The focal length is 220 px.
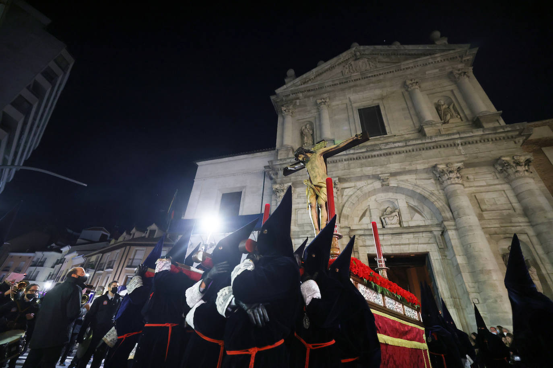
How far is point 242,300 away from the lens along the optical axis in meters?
1.76

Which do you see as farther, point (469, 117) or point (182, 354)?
point (469, 117)

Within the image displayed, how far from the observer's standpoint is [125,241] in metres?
23.9

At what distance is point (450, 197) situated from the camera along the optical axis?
30.7 feet

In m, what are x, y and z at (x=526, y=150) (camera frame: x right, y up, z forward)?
(12.51, 1.68, 10.92)

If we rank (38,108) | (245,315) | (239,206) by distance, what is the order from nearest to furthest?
(245,315)
(239,206)
(38,108)

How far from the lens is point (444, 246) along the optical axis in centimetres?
908

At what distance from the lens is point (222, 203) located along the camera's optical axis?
14.8 meters

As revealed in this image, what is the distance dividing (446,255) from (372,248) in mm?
2820

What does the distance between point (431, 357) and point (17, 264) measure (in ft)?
154

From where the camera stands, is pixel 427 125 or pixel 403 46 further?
pixel 403 46

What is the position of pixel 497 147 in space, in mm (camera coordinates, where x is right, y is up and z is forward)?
(9947, 1638, 9805)

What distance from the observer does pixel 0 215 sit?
32.5 m

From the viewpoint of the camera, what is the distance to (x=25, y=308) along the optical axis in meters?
5.16

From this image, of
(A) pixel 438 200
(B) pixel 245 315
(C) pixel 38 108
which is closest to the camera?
(B) pixel 245 315

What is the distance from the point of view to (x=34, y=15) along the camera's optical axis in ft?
38.9

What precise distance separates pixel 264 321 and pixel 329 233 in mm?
1090

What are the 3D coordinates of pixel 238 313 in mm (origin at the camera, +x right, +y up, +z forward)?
(-338, -1168, 1961)

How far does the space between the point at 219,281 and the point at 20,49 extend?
1741 cm

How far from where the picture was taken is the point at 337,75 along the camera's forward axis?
16.1 metres

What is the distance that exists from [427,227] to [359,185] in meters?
3.39

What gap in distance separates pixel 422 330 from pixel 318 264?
12.7 ft

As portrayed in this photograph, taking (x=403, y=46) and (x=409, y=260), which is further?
(x=403, y=46)
